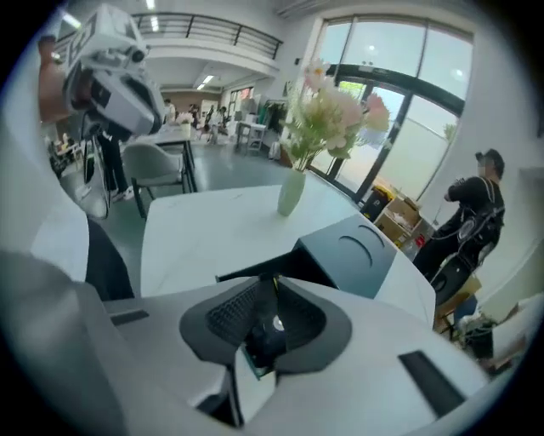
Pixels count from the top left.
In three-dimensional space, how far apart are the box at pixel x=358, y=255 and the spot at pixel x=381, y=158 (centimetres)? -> 286.5 centimetres
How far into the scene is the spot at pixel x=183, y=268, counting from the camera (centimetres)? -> 19.3 centimetres
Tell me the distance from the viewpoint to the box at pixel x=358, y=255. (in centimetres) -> 21.5 centimetres
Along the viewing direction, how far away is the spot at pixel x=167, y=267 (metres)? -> 0.184 metres
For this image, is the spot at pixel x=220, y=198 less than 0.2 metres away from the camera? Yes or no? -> no
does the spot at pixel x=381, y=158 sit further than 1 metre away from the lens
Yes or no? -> yes
